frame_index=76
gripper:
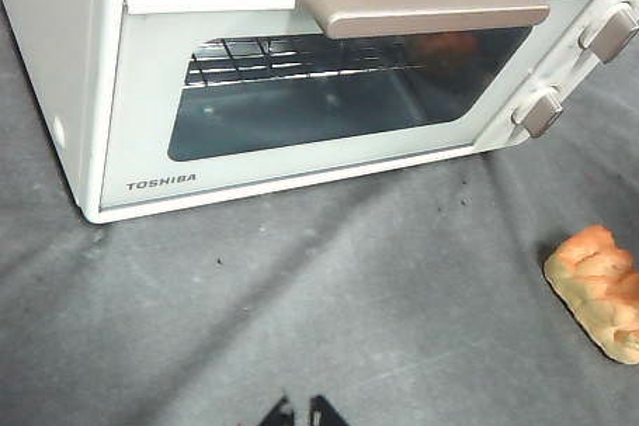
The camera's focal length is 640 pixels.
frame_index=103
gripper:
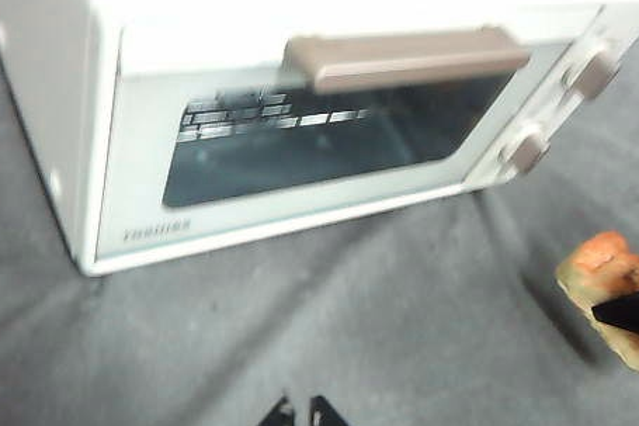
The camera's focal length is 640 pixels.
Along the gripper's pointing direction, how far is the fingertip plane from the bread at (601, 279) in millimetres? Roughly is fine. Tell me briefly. 319 mm or so.
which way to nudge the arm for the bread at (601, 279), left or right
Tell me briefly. The bread at (601, 279)? right.
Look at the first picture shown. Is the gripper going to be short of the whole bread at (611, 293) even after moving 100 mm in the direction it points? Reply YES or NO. YES
